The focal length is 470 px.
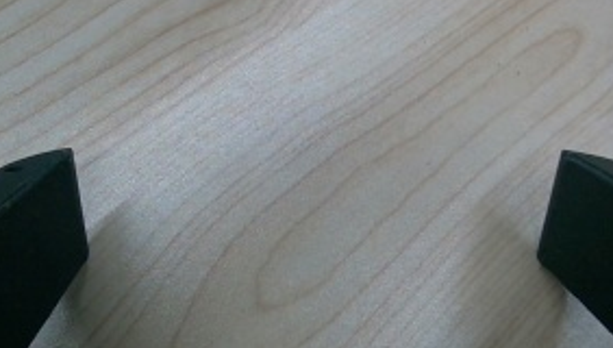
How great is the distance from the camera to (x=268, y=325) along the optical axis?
0.12 m

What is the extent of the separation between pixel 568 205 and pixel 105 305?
11.1 cm

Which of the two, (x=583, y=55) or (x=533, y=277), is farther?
(x=583, y=55)

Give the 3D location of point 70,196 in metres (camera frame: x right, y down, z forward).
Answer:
(-0.045, 0.004, 0.088)

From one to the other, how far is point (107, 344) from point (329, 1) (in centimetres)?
13.3

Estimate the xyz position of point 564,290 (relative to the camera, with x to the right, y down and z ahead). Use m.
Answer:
(0.071, 0.032, 0.135)

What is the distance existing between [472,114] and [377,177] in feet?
0.13

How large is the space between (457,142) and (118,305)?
111 millimetres

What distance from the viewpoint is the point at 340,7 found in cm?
17.0

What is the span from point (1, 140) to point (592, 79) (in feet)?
0.64

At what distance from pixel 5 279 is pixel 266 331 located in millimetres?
71

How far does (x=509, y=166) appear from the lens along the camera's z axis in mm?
149

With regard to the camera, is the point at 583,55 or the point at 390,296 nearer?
the point at 390,296

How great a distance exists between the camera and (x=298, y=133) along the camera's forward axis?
0.486 feet

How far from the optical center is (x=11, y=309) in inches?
2.72

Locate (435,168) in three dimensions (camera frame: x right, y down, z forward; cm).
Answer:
(3.9, -0.2, 14.7)

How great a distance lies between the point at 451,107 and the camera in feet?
0.51

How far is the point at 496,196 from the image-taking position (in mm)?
145

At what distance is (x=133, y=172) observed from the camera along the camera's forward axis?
0.14 m

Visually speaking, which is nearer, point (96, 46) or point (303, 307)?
point (303, 307)

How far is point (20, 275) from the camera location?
0.07m
